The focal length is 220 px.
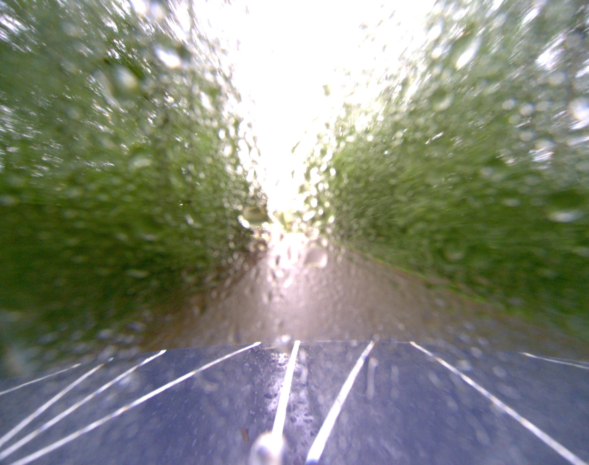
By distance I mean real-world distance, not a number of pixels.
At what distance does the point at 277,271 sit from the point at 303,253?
14.2 ft

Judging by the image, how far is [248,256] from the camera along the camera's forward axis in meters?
12.6

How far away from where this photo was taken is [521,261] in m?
4.48

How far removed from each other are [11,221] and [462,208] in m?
8.89

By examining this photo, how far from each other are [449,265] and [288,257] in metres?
7.40

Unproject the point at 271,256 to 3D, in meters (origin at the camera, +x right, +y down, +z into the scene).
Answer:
(-1.25, 1.29, 11.93)

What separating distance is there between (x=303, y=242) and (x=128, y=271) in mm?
15747

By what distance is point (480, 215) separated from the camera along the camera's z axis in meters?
6.65

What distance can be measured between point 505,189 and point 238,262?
9.56 meters

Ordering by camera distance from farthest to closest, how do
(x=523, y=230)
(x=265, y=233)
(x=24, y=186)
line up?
1. (x=265, y=233)
2. (x=24, y=186)
3. (x=523, y=230)

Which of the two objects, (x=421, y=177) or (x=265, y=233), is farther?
(x=265, y=233)

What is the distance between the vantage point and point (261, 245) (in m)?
19.8

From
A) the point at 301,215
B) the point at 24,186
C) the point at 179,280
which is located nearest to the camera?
the point at 179,280

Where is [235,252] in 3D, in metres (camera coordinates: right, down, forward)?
(-3.42, 1.16, 13.07)

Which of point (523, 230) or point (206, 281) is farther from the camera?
point (206, 281)

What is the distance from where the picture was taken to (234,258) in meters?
11.6

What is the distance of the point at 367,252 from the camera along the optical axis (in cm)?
1264

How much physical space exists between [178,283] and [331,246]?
12128mm

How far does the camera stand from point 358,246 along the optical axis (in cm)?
1581

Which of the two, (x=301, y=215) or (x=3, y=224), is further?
(x=301, y=215)

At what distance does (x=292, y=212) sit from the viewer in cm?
6776

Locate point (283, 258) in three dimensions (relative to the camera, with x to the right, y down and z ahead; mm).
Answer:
(-552, 1299, 11454)

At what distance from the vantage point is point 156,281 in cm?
599
